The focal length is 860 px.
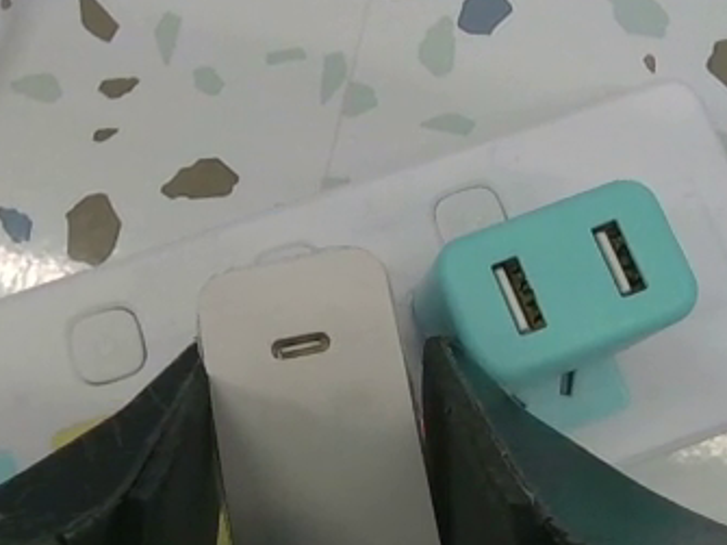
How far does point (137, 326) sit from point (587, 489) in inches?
4.91

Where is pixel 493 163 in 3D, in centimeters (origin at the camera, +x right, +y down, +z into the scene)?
(2.9, -2.4, 19.2)

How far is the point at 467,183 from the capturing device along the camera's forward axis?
0.623 ft

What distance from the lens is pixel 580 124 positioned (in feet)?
0.654

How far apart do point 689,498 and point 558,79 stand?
0.110 m

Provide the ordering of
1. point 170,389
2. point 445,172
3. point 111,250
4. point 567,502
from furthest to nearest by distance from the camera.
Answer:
1. point 111,250
2. point 445,172
3. point 170,389
4. point 567,502

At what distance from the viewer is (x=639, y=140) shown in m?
0.201

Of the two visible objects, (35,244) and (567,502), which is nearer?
(567,502)

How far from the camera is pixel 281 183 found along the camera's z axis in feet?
0.724

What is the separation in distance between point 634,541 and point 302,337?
6.9 cm

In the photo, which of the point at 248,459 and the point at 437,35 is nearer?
the point at 248,459

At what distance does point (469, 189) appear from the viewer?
0.622 ft

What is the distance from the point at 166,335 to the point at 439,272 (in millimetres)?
71

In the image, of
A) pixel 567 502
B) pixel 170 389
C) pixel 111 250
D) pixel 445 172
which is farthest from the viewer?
pixel 111 250

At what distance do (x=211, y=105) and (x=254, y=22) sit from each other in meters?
0.026

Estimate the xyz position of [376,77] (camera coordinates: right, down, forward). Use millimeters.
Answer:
(3, -52, 227)

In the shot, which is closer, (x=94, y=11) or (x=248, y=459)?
(x=248, y=459)

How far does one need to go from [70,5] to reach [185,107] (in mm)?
45

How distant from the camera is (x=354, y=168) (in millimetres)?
222

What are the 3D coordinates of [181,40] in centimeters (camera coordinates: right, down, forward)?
(-4.9, -6.3, 22.8)

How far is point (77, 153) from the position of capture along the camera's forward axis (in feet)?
0.726

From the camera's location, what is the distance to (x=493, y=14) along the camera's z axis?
0.758ft

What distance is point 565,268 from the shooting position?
0.141m
